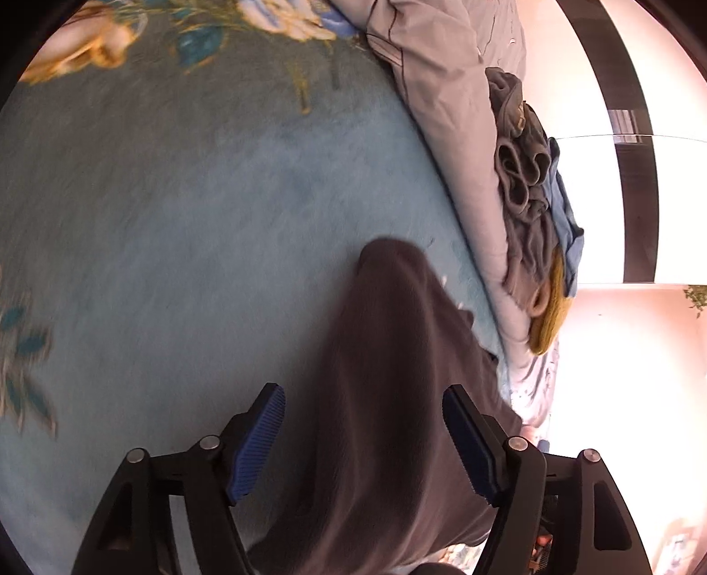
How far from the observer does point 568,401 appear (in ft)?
4.792

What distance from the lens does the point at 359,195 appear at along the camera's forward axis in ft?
0.636

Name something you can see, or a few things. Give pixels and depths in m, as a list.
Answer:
- dark grey fleece garment [392, 401]: 0.146 m
- pale grey duvet [451, 108]: 0.232 m
- blue patterned blanket [176, 230]: 0.105 m

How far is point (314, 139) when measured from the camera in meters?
0.164

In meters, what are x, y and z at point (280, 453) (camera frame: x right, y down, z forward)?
(-0.043, 0.095, 0.135)

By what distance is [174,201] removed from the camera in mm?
103

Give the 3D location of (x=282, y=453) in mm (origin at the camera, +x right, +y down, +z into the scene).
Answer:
(-42, 96, 136)

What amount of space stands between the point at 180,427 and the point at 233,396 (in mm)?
33

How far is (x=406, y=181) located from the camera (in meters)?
0.242

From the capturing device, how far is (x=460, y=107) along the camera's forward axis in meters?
0.232

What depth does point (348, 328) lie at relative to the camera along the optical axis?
6.38 inches

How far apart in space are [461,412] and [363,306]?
0.305 ft

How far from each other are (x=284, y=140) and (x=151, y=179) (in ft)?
0.273

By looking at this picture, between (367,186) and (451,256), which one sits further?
(451,256)

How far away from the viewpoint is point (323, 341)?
0.165m

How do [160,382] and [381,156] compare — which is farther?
[381,156]

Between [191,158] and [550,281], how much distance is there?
1.664 ft

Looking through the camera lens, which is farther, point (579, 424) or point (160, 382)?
point (579, 424)
